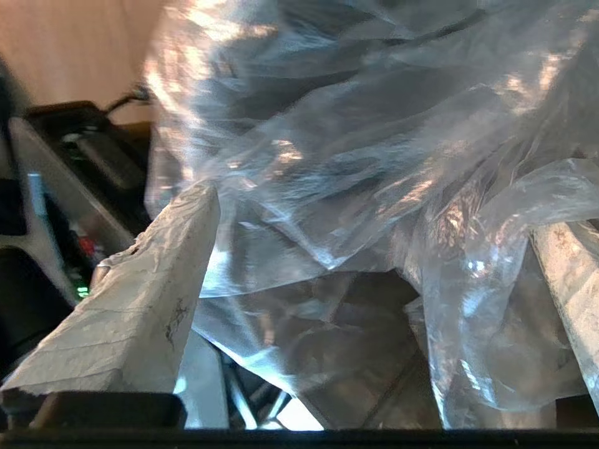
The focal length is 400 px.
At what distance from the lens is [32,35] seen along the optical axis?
1.035 m

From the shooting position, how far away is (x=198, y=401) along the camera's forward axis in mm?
510

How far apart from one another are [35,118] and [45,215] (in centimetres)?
21.5

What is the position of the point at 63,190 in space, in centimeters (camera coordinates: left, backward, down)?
(27.2, -49.6, -4.0)

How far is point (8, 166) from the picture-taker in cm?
153.3

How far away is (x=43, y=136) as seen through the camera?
0.487 m

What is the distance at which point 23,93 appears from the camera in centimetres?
129.2

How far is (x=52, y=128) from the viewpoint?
0.498 metres

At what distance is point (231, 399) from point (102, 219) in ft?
0.845

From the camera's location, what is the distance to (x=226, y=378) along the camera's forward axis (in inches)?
18.86

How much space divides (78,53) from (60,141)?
541mm

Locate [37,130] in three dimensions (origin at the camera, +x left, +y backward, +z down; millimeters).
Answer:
(298, -491, -108)

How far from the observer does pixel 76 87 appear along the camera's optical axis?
100.9cm

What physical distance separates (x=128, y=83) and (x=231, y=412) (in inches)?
25.51

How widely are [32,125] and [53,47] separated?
63.0 cm

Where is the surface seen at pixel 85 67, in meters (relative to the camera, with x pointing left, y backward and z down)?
(0.464, -0.925, -0.342)

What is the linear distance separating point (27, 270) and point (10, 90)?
1.109 meters

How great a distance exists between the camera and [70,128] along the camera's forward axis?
1.664 ft
